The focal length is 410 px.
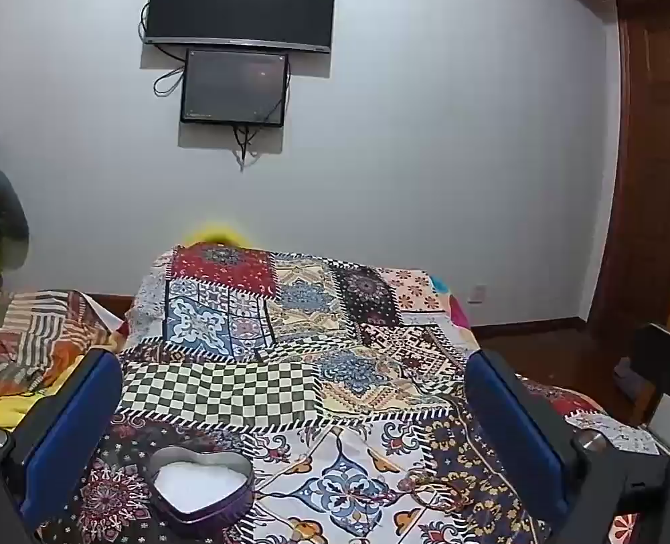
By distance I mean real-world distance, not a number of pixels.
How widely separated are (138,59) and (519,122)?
1768 millimetres

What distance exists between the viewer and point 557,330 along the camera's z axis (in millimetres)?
2259

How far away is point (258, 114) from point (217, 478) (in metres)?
1.380

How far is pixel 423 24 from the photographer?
5.090 ft

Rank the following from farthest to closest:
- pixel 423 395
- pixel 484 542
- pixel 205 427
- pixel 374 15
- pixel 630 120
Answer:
pixel 630 120 → pixel 374 15 → pixel 423 395 → pixel 205 427 → pixel 484 542

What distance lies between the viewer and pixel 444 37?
1.590m

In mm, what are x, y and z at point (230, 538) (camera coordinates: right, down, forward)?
(-82, 230, 290)

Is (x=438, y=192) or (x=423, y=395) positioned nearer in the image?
(x=423, y=395)

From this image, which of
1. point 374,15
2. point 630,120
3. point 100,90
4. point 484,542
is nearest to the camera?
point 484,542

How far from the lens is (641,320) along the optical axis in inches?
68.01

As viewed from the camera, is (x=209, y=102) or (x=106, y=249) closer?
(x=209, y=102)

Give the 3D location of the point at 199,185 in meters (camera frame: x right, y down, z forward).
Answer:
(-0.545, -0.348, 1.567)

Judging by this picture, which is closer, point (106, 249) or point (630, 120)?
point (106, 249)

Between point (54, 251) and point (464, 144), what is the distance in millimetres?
1906

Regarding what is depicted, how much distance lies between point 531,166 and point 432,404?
1.776 meters

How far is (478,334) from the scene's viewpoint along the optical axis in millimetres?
2127

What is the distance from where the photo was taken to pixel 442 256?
192.7 centimetres

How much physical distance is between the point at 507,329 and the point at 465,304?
36.3cm

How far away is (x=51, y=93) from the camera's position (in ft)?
4.193

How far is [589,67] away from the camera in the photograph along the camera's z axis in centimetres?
180.3

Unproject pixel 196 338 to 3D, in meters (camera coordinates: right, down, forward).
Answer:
(-0.244, 0.123, 0.699)

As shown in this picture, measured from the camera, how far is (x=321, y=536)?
317 mm

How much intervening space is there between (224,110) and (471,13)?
1.241 m
